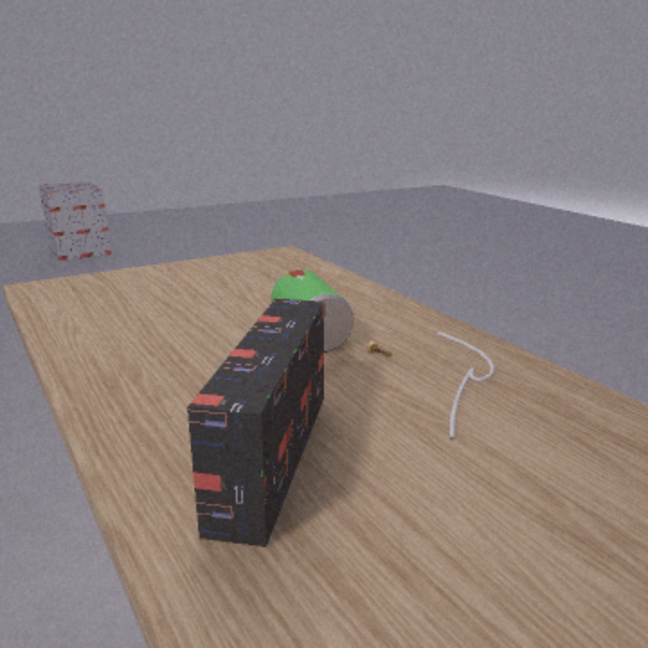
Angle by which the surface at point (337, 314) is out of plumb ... 1 deg
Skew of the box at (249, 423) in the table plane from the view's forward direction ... 11 deg
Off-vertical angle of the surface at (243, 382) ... 90 deg
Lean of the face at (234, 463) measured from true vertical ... 0 deg
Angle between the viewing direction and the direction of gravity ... 68 deg
